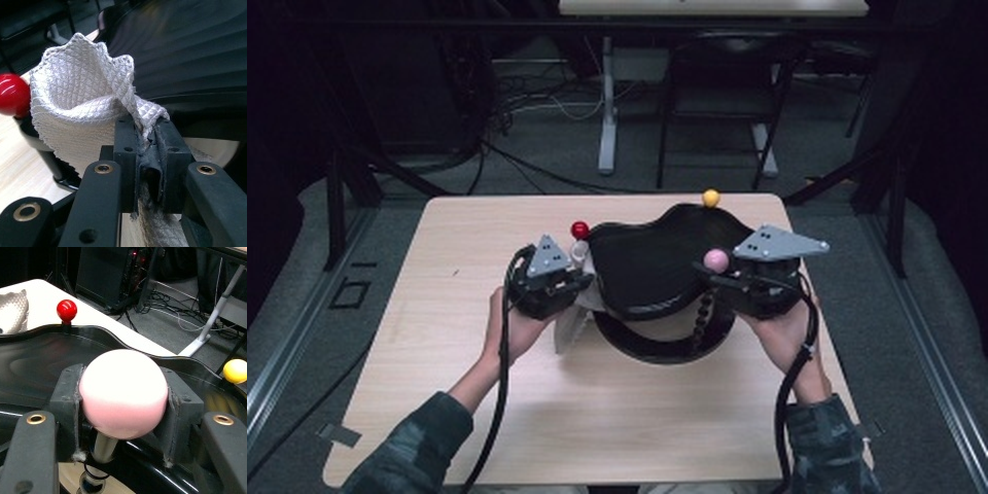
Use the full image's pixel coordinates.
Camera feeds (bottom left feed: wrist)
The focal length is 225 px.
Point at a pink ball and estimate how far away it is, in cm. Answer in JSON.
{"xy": [123, 390], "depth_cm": 7.7}
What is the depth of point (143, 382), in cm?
7.9
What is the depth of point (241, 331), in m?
1.85
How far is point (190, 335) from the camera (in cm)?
176.9
